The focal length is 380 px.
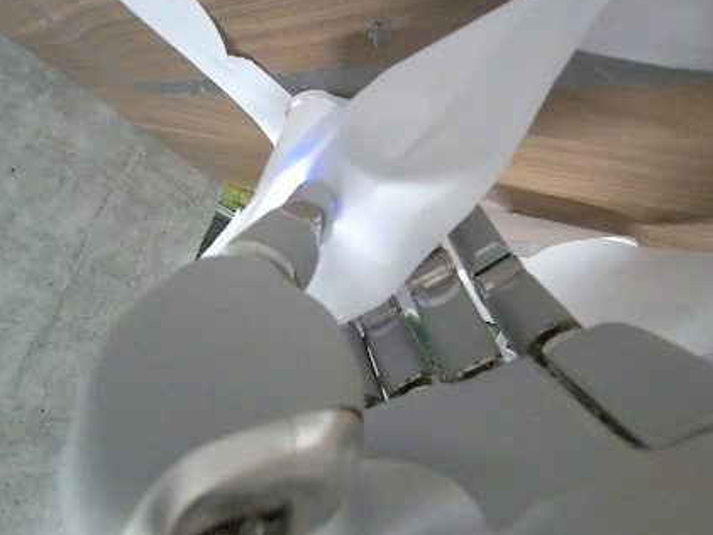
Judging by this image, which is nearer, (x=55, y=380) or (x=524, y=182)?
(x=524, y=182)

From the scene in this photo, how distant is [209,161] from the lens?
26.46 inches

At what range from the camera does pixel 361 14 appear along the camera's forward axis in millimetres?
189

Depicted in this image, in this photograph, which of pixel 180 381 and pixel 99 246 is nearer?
pixel 180 381

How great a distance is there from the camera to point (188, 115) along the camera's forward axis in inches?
19.09

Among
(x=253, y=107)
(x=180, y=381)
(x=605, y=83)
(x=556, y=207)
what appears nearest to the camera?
(x=180, y=381)

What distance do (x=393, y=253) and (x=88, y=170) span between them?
0.713 m

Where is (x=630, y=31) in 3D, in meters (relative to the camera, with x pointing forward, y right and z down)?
(0.119, 0.086, -0.067)

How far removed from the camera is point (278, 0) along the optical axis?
0.210 metres

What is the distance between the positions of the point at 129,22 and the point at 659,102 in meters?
0.374

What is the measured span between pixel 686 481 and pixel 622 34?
0.125 meters

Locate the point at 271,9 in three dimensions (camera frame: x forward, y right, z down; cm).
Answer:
(21.9, -4.6, -13.1)

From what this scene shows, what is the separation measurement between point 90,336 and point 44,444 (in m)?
0.196

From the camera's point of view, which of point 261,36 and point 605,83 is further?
point 261,36

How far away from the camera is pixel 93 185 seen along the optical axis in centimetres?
66.4

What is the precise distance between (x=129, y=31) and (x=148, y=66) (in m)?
0.056

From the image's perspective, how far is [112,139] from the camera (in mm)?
670

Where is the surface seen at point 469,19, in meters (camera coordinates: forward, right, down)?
(0.162, 0.048, -0.095)

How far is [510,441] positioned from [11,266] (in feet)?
2.574

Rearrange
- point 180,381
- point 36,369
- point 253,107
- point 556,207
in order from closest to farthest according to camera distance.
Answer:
point 180,381, point 556,207, point 253,107, point 36,369

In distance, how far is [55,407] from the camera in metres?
0.690

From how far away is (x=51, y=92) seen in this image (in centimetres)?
60.0

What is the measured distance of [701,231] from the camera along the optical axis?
0.666 feet
